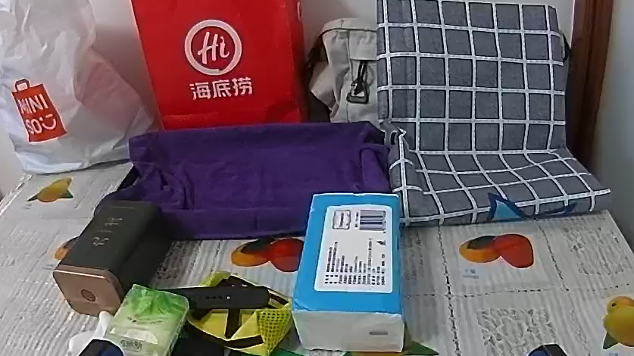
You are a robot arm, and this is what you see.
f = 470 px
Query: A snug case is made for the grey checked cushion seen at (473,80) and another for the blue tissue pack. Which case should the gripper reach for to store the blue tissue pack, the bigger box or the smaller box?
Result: The smaller box
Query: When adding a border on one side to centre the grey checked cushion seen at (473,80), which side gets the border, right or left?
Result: Right
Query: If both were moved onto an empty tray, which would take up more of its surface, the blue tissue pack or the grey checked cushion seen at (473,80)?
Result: The grey checked cushion
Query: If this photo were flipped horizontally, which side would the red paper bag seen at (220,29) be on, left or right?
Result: Right
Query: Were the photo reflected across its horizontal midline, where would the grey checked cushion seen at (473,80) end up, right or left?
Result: Right
